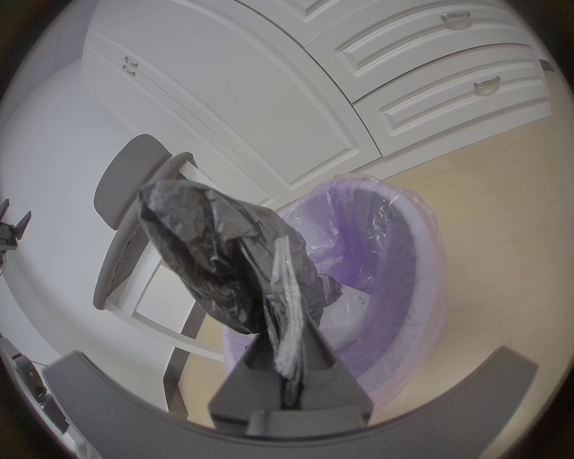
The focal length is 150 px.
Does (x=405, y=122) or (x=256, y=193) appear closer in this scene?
(x=405, y=122)

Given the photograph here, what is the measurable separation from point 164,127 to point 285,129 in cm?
55.8

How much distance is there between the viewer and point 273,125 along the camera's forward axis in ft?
1.386

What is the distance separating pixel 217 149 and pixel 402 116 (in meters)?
0.632

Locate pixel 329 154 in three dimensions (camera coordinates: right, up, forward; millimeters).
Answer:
(135, 239, 449)

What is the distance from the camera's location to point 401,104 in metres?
0.265

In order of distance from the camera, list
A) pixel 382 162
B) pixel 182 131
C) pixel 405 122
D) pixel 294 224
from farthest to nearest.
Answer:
pixel 182 131 → pixel 382 162 → pixel 405 122 → pixel 294 224

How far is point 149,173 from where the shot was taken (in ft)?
1.469

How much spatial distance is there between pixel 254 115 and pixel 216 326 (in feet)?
3.044

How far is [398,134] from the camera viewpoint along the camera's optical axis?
325mm

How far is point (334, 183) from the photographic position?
173 mm

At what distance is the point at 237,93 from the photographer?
35.5cm

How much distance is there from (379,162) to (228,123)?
512 millimetres

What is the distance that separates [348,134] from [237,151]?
0.393 m

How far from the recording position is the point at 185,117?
1.451 feet

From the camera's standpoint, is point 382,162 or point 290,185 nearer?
point 382,162

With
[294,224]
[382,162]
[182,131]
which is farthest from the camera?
[182,131]

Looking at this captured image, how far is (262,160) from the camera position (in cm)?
53.8

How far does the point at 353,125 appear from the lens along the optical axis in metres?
0.356

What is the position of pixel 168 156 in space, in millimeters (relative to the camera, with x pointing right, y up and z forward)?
(-464, 289, 476)

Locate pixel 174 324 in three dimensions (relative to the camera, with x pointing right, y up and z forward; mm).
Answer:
(-640, -533, 670)

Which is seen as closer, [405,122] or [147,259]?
[147,259]

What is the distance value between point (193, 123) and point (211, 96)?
5.91 inches
